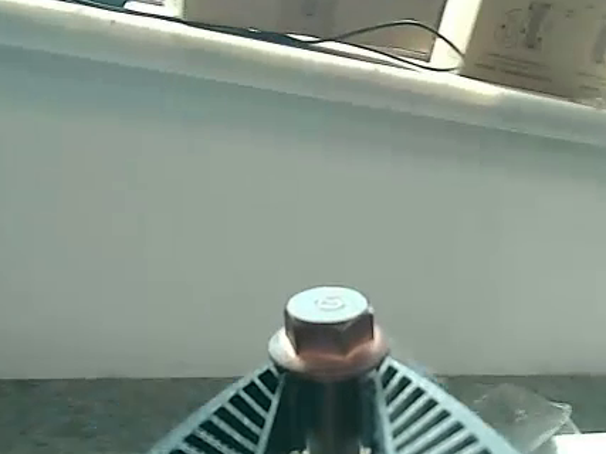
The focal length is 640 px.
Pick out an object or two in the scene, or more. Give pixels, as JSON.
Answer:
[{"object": "bolt", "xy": [328, 334]}]

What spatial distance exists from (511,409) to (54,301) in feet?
1.24

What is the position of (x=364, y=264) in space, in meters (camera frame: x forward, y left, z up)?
(0.535, -0.051, -0.032)

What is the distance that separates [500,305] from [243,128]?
29.4 centimetres

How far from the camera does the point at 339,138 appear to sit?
0.49m

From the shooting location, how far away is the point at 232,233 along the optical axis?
19.56 inches

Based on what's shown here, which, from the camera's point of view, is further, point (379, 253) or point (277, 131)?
point (379, 253)

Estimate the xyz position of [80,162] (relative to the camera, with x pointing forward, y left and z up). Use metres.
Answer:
(0.453, 0.151, 0.043)

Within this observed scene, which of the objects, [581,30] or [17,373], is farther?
[581,30]

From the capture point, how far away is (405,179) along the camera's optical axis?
0.52m

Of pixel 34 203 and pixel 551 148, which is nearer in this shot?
pixel 34 203

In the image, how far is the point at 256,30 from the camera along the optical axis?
449mm

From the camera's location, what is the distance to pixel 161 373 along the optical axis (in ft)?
1.71

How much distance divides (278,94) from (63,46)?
14.2 centimetres

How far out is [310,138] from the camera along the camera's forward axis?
0.48 metres

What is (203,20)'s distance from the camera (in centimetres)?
44.0

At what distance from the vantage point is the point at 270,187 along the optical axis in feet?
1.61

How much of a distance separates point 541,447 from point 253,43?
383 mm
